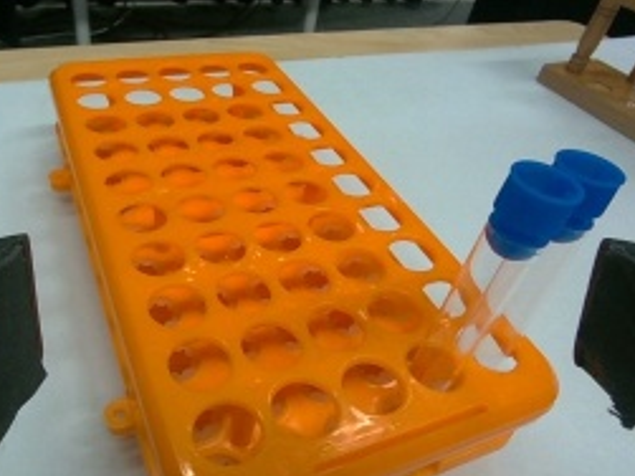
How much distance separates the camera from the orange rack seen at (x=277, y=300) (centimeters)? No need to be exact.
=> About 18cm.
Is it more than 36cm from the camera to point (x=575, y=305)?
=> No.
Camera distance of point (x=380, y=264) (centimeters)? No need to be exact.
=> About 20cm.
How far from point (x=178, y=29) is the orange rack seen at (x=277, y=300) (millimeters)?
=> About 1987mm.
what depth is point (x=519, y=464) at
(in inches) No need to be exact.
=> About 8in.
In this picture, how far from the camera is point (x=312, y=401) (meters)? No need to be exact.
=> About 0.16m.
